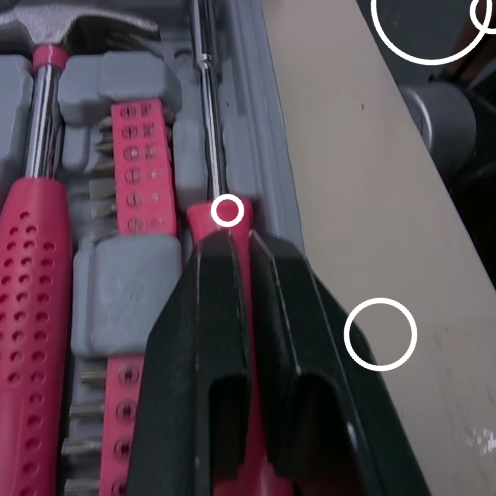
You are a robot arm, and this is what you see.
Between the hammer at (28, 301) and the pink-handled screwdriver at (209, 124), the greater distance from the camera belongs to the pink-handled screwdriver.
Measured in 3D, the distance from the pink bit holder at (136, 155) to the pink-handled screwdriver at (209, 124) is 1.0 inches.
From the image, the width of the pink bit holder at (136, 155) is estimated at 0.6 inches.
